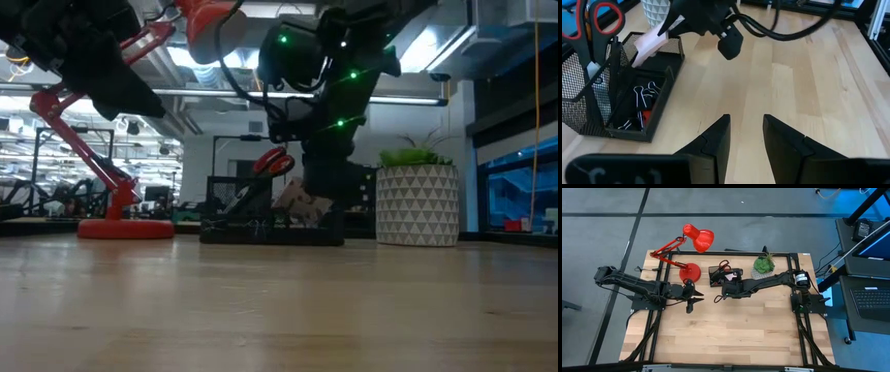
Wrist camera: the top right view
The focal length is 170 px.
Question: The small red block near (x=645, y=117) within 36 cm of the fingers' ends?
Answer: Yes

